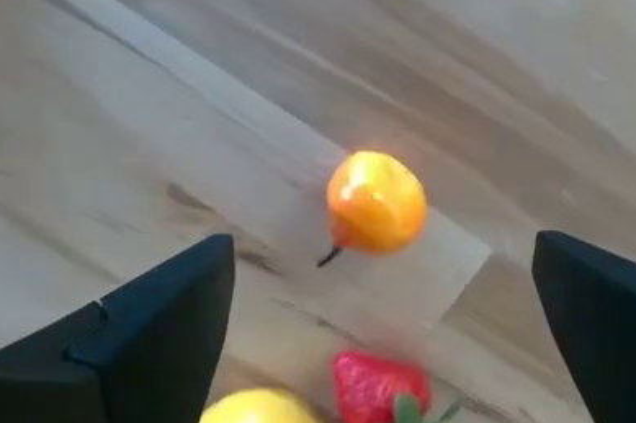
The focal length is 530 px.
### When swapping the yellow lemon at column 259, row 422 and the small glossy orange toy fruit at column 375, row 191, which object travels toward the left of the frame: the yellow lemon or the small glossy orange toy fruit at column 375, row 191?
the small glossy orange toy fruit

### If you slide a sheet of paper down over the printed photo from its top edge, which of the yellow lemon or the small glossy orange toy fruit at column 375, row 191 gets hidden first?
the small glossy orange toy fruit

### If things can only be pushed leftward in the camera's view, which of the red strawberry at column 383, row 386 or the yellow lemon should be pushed to widen the gap between them?
the yellow lemon

